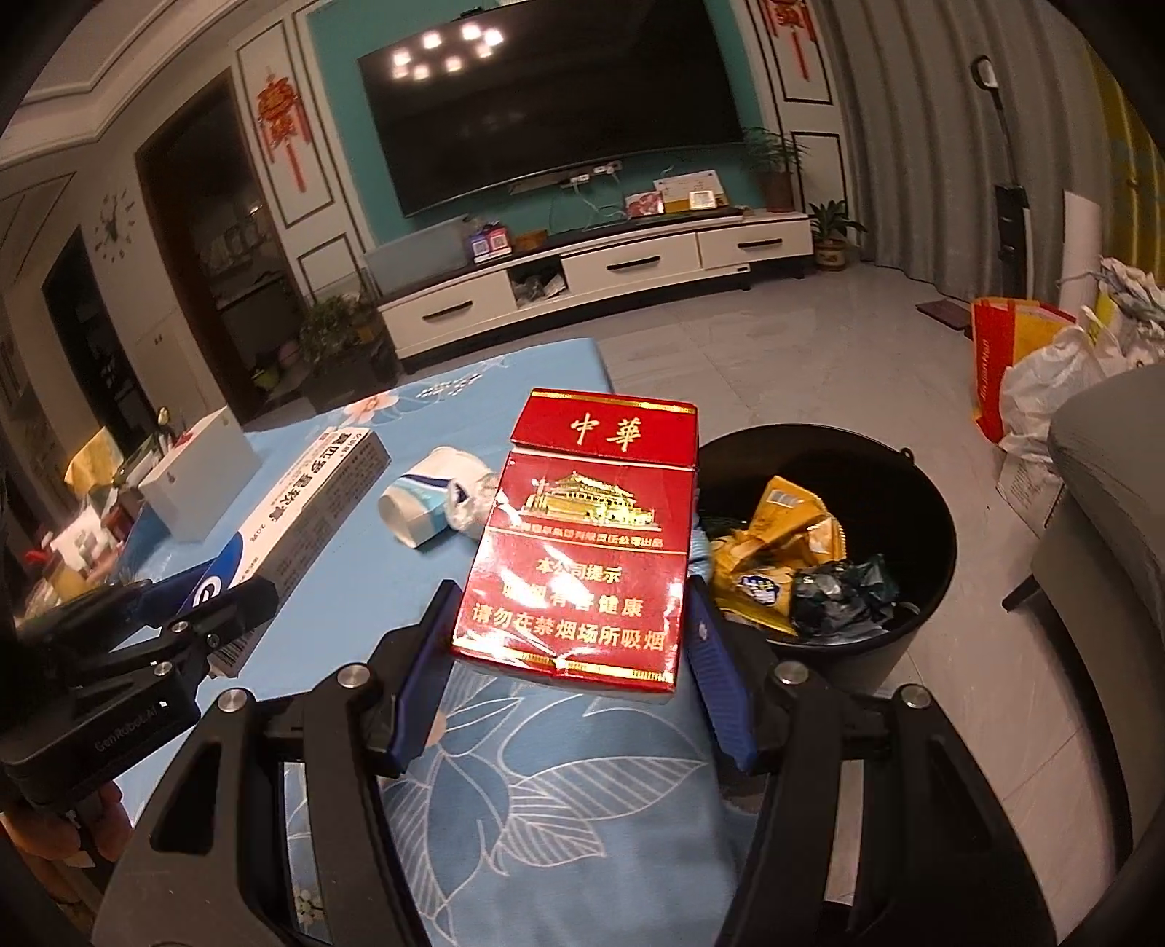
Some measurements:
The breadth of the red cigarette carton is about 55 millimetres.
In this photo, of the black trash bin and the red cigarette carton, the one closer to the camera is the red cigarette carton.
